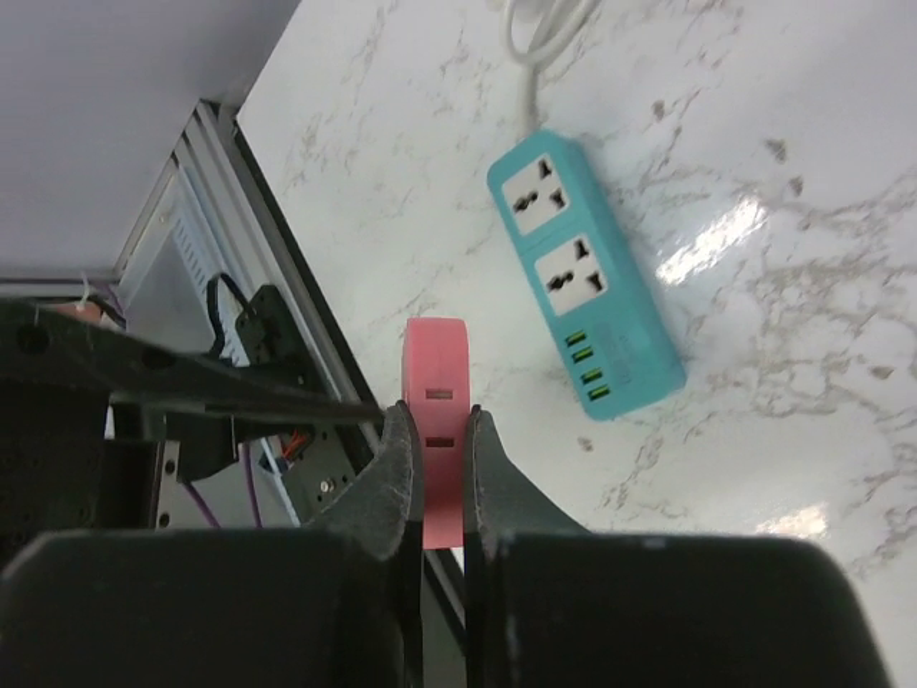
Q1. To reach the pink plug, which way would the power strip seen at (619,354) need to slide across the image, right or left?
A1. left

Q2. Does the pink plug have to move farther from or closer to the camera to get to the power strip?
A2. farther

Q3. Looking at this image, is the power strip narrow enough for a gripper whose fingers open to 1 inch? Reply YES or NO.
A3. NO

